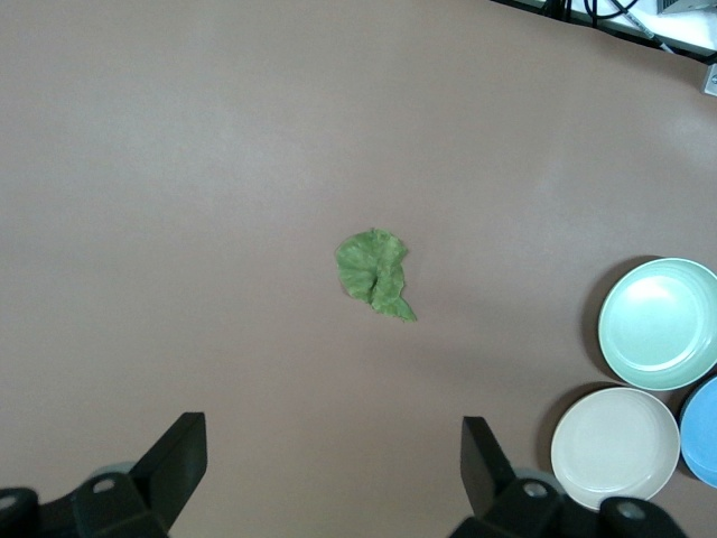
Input: What's the distance from my viewpoint to the spot at <413, 195> in inches? No need to be exact. Don't use digits.
Output: Twenty-five inches.
Input: Is the spot at <295, 92> farther from the camera than the spot at <169, 450>, or is it the other way around?
Output: The spot at <295, 92>.
Input: Can you tell me which is farther away, the spot at <662, 513> or the spot at <639, 148>?
Output: The spot at <639, 148>.
Input: Give me the range from the camera to the spot at <31, 321>. In inches, please. No need to be exact. Don't use digits.
Output: Twenty-five inches.
Input: the depth at the spot at <213, 303> in inches? No need to be exact. Don't use digits.
Output: Twenty-five inches.
